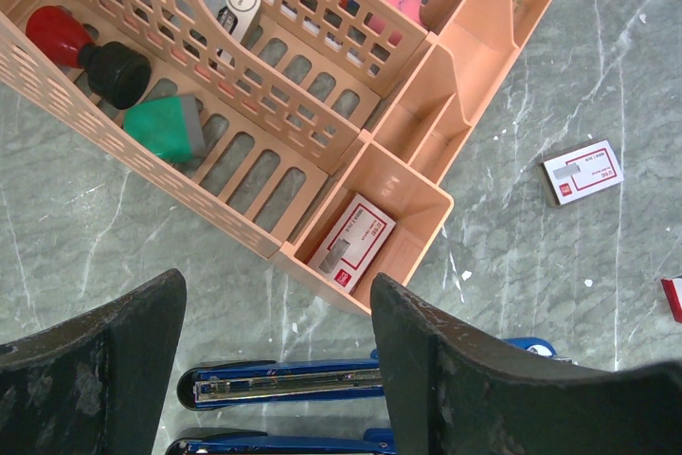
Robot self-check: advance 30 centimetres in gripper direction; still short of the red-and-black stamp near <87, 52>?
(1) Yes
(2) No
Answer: (2) No
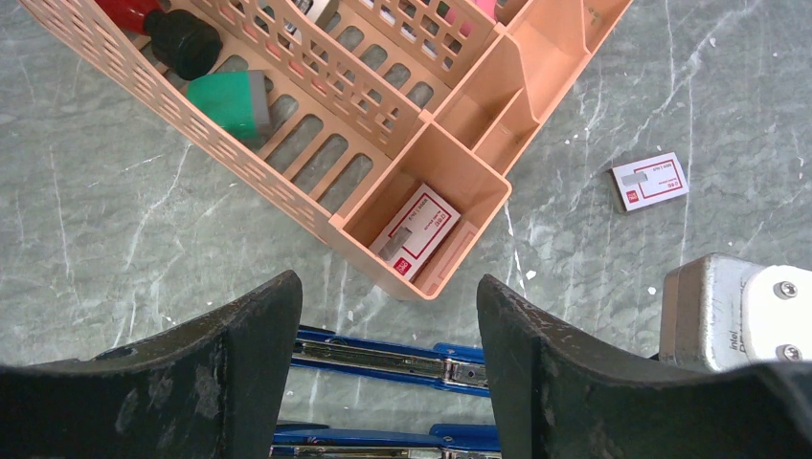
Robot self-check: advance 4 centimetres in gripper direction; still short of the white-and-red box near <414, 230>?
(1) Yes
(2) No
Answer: (1) Yes
